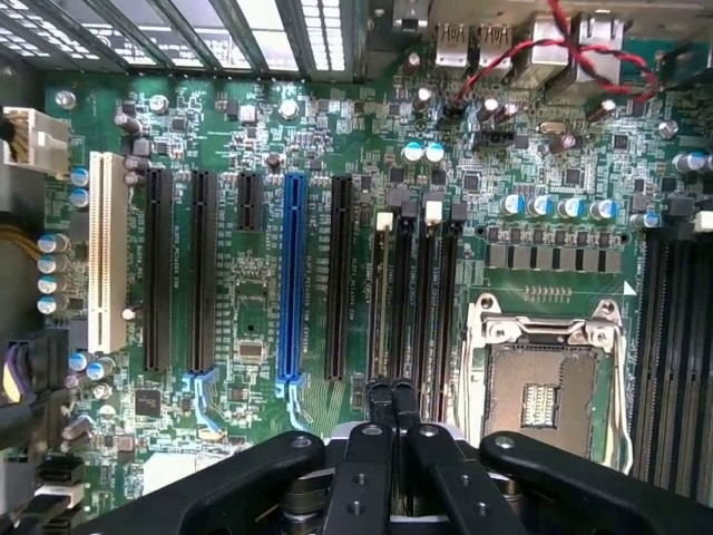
The depth at the motherboard at pixel (x=255, y=312) is 20 cm.
Of pixel (x=636, y=503) and pixel (x=185, y=154), the camera is farther from pixel (x=185, y=154).
The depth of pixel (x=437, y=240) is 20 cm.
In this image, the depth of pixel (x=187, y=151) is roughly 20 cm.
Pixel (x=235, y=288) sits 20 cm from the camera.
From the viewpoint of this photo, pixel (x=553, y=153) is 20 cm away.
The camera is separated from pixel (x=479, y=414) by 20 cm.
